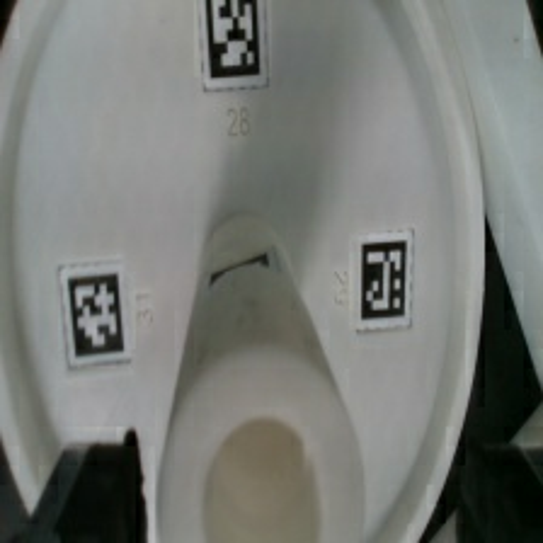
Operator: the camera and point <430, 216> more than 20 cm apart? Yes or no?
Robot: no
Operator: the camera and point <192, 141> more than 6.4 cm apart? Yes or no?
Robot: yes
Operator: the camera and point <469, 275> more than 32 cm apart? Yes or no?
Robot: no
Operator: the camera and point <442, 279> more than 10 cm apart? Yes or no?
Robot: yes
